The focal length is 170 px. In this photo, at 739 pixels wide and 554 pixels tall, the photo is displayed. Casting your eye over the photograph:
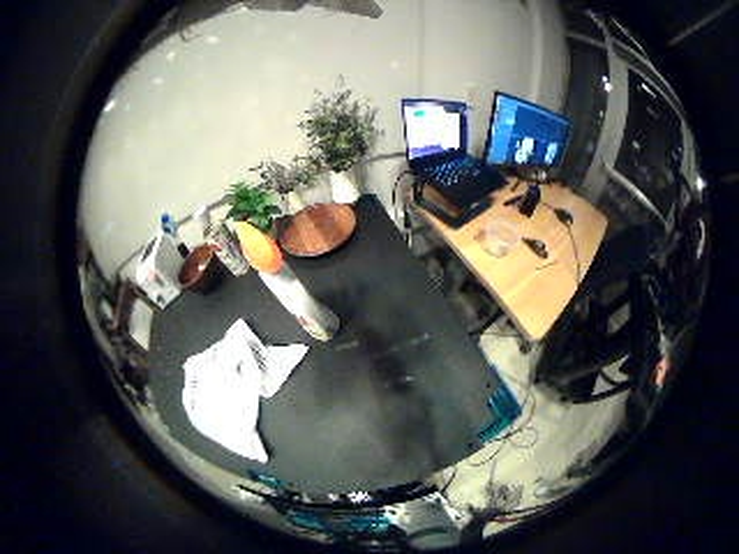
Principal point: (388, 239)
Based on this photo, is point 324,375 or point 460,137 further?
point 460,137

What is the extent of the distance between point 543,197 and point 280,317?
1.33 metres

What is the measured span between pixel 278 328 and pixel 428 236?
129.6 centimetres

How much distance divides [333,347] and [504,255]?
1.771 feet

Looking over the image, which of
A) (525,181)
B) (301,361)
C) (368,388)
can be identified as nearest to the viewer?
(368,388)

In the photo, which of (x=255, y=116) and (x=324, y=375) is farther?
(x=255, y=116)

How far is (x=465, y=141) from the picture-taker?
705 millimetres

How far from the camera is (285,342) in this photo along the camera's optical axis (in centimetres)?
30.8

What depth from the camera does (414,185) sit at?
67.2cm

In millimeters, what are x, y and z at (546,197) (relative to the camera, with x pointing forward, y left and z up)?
(812, -924, 224)

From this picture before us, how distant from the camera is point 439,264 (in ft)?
4.34

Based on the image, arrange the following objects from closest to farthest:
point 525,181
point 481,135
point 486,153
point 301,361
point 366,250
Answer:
point 301,361
point 366,250
point 486,153
point 481,135
point 525,181

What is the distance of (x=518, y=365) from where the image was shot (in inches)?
29.88

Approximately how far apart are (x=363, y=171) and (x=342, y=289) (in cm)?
51.0

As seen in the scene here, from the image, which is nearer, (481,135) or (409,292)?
(409,292)

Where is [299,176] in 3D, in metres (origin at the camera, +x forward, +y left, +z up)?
(0.564, 0.342, 0.211)

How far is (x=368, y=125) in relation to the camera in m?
0.57

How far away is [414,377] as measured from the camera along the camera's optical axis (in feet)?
0.89

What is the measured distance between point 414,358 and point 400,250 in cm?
29.5

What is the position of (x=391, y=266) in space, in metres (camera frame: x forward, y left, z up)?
(0.471, 0.005, -0.088)

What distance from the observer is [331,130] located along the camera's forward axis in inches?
18.19

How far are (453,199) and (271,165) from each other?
628mm

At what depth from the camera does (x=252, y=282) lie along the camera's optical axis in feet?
1.36
